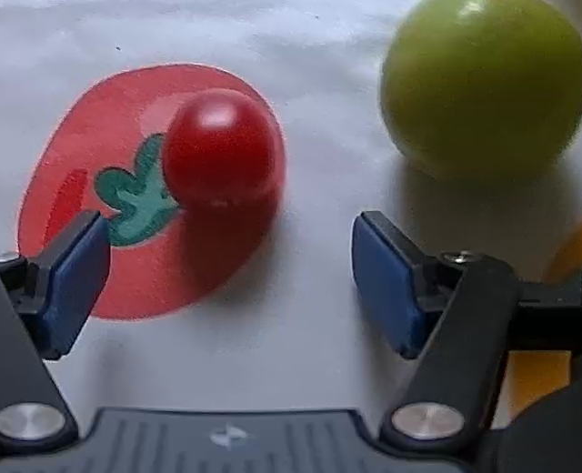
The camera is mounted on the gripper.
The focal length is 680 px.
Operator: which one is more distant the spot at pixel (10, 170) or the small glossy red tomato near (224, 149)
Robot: The spot at pixel (10, 170)
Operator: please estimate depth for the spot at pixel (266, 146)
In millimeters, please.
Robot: 176 mm
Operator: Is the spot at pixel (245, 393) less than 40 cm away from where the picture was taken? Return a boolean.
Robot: True
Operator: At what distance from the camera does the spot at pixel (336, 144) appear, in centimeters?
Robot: 19.4 cm
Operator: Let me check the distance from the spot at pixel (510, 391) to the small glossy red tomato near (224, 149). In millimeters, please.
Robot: 92 mm
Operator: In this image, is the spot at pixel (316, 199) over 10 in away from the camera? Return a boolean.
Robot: False
